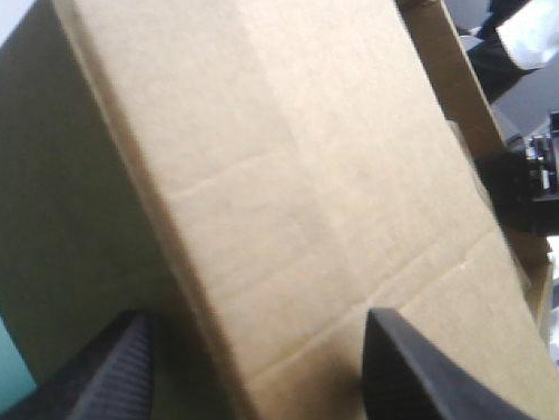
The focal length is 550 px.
Which object lies further away from the lens, the spot at [376, 121] or the spot at [371, 341]? the spot at [376, 121]
what depth is the spot at [67, 196] at
Report lengths in centimeters. approximately 12.1 centimeters
I need to know which of the spot at [52, 261] and the spot at [272, 414] is farther from the camera. the spot at [52, 261]
